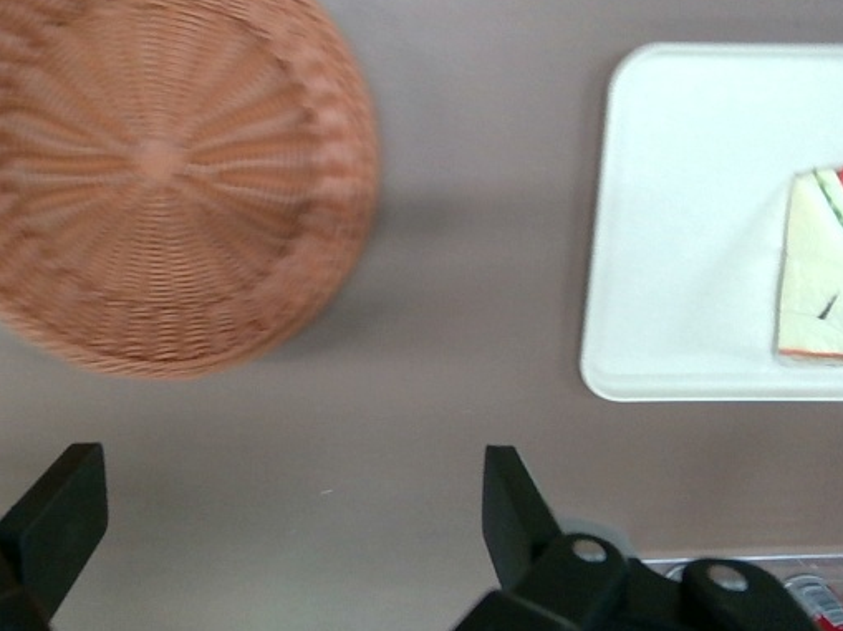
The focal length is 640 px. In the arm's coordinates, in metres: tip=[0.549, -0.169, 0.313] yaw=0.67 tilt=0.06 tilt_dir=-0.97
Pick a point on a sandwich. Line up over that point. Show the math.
Sandwich: at (825, 277)
Spot straight below the gripper: (328, 235)
Offset right in the image ≈ 0.348 m
Offset up in the image ≈ -0.034 m
Image right, in the arm's axes = (cos(yaw), sin(yaw)) = (cos(0.67), sin(0.67)) = (0.784, 0.621)
Image up, in the arm's axes = (-sin(yaw), cos(yaw)) = (-0.621, 0.784)
Move = offset right × image right + offset up × image up = 0.348 × (0.784, 0.621) + (-0.034) × (-0.621, 0.784) = (0.294, 0.189) m
New position = tip + move = (0.549, -0.169) + (0.294, 0.189) = (0.843, 0.020) m
Length of the move = √(0.294² + 0.189²) = 0.350 m
Lined up before the move (within 0.02 m)? 0.350 ≥ 0.02, so no
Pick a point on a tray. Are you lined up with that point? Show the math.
Tray: at (689, 224)
Spot straight below the gripper: (328, 235)
Offset right in the image ≈ 0.267 m
Offset up in the image ≈ -0.002 m
Image right, in the arm's axes = (cos(yaw), sin(yaw)) = (cos(0.67), sin(0.67)) = (0.784, 0.621)
Image up, in the arm's axes = (-sin(yaw), cos(yaw)) = (-0.621, 0.784)
Move = offset right × image right + offset up × image up = 0.267 × (0.784, 0.621) + (-0.002) × (-0.621, 0.784) = (0.211, 0.164) m
New position = tip + move = (0.549, -0.169) + (0.211, 0.164) = (0.760, -0.005) m
Length of the move = √(0.211² + 0.164²) = 0.267 m
Lined up (within 0.02 m)? 0.267 ≥ 0.02, so no
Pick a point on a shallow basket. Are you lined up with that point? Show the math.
Shallow basket: at (149, 149)
Spot straight below the gripper: (328, 235)
Offset right in the image ≈ -0.124 m
Offset up in the image ≈ 0.058 m
Image right, in the arm's axes = (cos(yaw), sin(yaw)) = (cos(0.67), sin(0.67)) = (0.784, 0.621)
Image up, in the arm's axes = (-sin(yaw), cos(yaw)) = (-0.621, 0.784)
Move = offset right × image right + offset up × image up = -0.124 × (0.784, 0.621) + 0.058 × (-0.621, 0.784) = (-0.133, -0.032) m
New position = tip + move = (0.549, -0.169) + (-0.133, -0.032) = (0.416, -0.201) m
Length of the move = √((-0.133)² + (-0.032)²) = 0.137 m
Lined up (within 0.02 m)? 0.137 ≥ 0.02, so no
